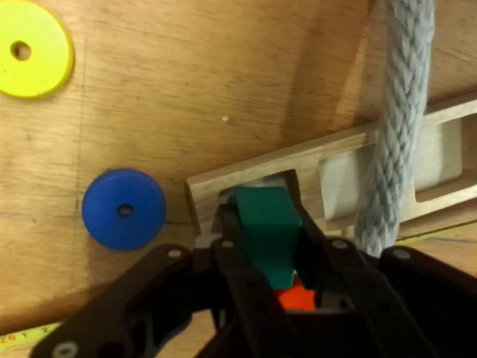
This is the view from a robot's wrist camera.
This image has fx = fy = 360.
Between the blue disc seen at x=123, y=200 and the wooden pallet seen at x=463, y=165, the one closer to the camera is the blue disc.
